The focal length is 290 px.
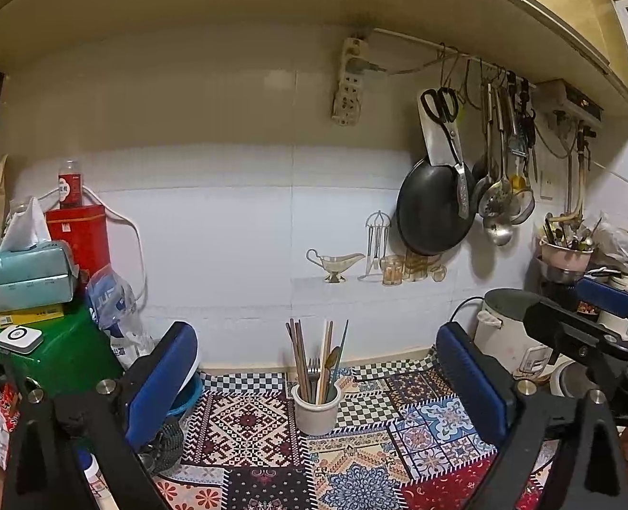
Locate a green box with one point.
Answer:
(44, 355)

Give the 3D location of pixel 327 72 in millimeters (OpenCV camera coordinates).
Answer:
(27, -383, 531)

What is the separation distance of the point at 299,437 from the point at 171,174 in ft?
1.90

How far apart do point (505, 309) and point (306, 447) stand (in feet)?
1.90

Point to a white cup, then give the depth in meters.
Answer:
[316, 408], 0.468 meters

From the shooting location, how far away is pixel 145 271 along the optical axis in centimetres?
56.4

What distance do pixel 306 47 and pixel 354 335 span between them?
0.67 m

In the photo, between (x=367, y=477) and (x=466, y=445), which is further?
(x=466, y=445)

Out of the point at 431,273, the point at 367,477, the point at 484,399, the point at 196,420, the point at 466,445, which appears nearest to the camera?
the point at 484,399

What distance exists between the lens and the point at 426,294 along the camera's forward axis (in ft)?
2.33

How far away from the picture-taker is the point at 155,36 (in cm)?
43.4

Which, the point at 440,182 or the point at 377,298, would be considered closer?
the point at 440,182

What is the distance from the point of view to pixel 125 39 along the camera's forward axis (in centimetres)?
41.7

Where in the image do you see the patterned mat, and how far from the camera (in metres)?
(354,493), 0.357 metres

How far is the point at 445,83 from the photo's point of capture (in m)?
0.58

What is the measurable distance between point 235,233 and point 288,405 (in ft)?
1.27

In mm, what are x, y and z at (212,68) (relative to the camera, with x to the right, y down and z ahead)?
(-210, -379, 486)

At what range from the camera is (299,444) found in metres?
0.47

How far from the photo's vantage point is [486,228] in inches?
24.91

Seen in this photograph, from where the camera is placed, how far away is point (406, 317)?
2.345ft
